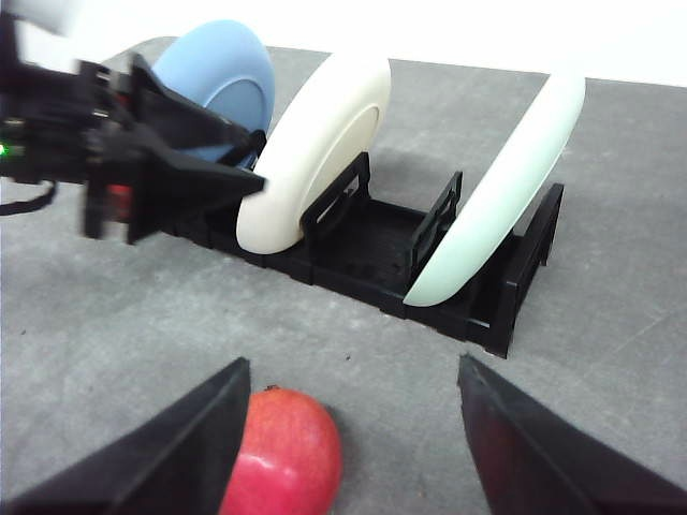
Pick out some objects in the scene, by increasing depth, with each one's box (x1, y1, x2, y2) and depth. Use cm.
red apple: [220, 387, 342, 515]; 25.1 cm
white plate: [404, 74, 585, 307]; 25.3 cm
white plate: [236, 54, 391, 254]; 33.1 cm
blue plate: [152, 20, 275, 161]; 39.1 cm

